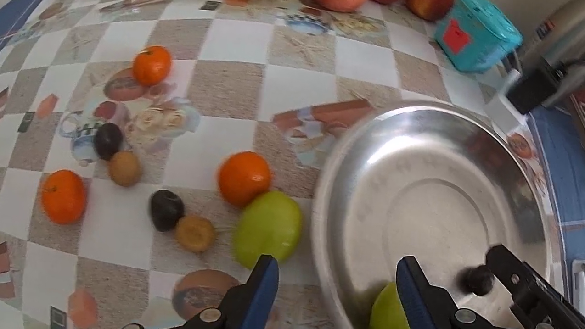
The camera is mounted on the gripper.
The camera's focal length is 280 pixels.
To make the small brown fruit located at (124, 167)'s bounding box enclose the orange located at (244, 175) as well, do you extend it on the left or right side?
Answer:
right
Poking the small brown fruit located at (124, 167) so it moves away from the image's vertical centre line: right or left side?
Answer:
right
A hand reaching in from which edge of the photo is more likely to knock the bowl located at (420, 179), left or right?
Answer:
right
